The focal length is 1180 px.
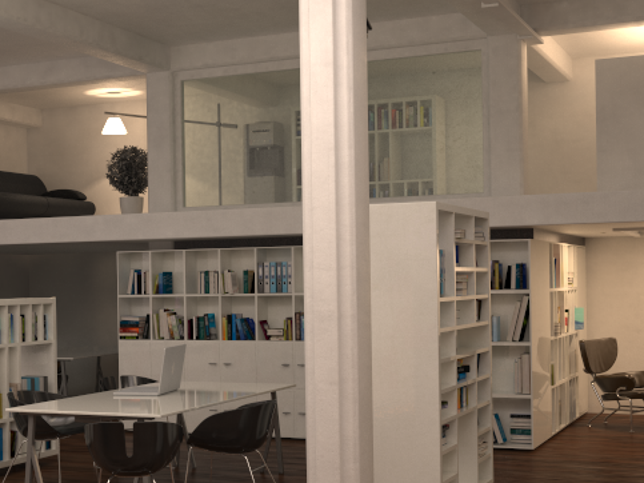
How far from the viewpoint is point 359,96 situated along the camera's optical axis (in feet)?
29.2

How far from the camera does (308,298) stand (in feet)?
28.9

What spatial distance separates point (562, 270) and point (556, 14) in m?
3.57

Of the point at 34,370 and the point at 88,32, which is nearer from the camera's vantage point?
the point at 34,370

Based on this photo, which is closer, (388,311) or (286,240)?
(388,311)

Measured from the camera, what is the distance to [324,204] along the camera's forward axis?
872 centimetres

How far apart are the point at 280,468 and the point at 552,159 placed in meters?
8.01

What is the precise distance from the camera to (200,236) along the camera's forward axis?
15186 millimetres

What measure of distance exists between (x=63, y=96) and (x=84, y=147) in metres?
1.35

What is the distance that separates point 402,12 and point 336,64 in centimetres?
634

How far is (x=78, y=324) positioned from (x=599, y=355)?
372 inches

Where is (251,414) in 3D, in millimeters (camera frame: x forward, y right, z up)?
(10069, -604, -1477)

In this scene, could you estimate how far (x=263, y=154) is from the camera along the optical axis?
16078 millimetres

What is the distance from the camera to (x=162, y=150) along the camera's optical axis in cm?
1642

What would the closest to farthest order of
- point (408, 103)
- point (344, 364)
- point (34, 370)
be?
point (344, 364)
point (34, 370)
point (408, 103)

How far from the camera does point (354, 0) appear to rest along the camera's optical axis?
8.85 m

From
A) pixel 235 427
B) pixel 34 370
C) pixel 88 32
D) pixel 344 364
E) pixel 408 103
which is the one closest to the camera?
pixel 344 364

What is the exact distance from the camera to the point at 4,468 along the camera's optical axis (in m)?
12.8

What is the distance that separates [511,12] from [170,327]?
6.01 m

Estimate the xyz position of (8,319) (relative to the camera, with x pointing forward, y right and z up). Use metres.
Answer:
(12.51, -3.38, -0.84)

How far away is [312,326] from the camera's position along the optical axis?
8797 millimetres

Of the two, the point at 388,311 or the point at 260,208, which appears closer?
the point at 388,311

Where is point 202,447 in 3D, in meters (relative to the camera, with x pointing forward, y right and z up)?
(10.17, -1.04, -1.79)
